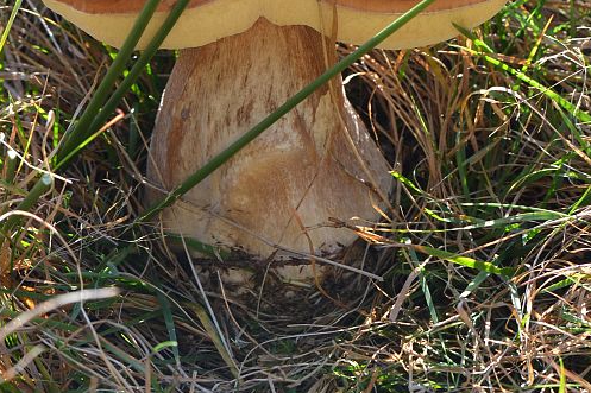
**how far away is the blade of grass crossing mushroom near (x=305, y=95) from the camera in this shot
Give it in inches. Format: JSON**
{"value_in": 15.4}

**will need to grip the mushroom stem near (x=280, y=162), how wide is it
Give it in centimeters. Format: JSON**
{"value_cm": 6.3}

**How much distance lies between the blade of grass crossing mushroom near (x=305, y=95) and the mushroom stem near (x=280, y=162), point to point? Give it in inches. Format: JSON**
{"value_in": 2.3}

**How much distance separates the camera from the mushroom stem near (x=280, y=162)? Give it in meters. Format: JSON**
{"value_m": 0.444}

